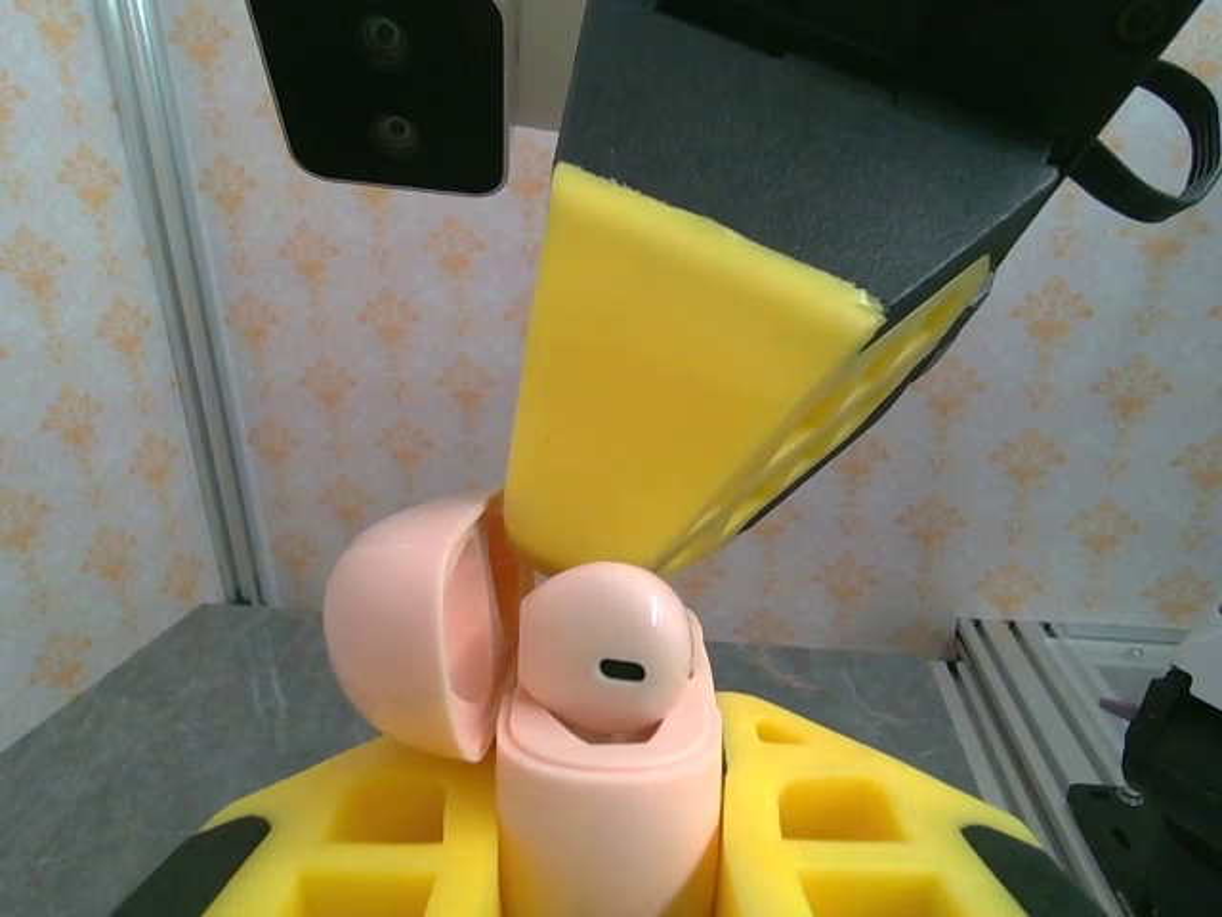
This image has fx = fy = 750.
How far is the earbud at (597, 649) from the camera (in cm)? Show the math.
Real size ≈ 1.5 cm
Endpoints: (520, 649), (692, 649)
Size in pixels = 692 − 520 = 172 px
Depth = focal length × real size / size in pixels = 750 × 1.5 / 172 = 6.5 cm
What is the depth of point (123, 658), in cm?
67.0
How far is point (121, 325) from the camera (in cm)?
65.8
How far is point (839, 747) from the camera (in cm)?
7.2
